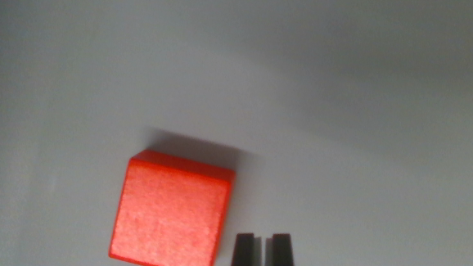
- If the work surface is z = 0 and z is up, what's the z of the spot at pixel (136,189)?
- about 20 millimetres
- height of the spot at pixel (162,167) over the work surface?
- about 19 millimetres
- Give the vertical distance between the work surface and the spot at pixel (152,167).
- about 20 millimetres
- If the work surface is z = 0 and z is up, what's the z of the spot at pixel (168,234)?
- about 21 millimetres
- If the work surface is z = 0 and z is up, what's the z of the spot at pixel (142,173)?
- about 20 millimetres
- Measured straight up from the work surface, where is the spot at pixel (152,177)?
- about 20 millimetres
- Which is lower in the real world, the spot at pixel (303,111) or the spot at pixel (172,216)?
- the spot at pixel (303,111)
